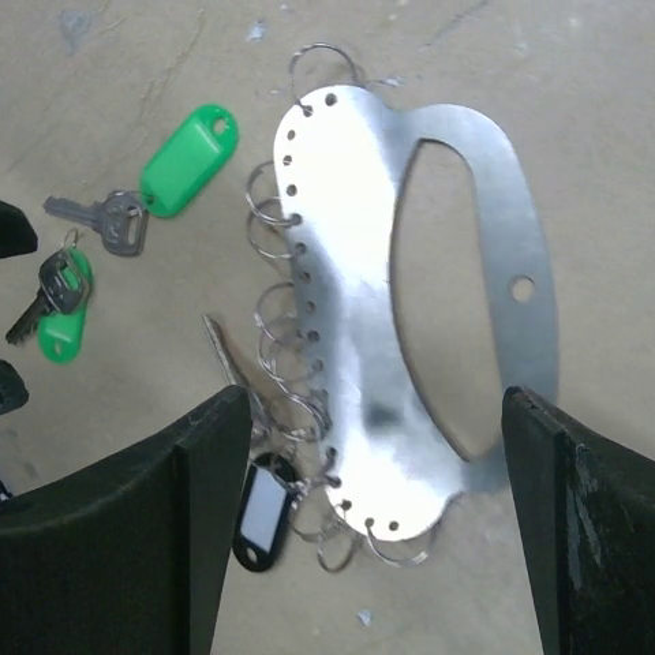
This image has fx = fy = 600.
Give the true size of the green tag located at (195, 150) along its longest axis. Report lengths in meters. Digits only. 0.047
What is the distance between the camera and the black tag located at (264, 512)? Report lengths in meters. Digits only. 0.218
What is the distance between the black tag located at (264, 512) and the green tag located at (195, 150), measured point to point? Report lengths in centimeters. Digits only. 13.5
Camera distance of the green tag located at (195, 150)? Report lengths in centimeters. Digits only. 21.5
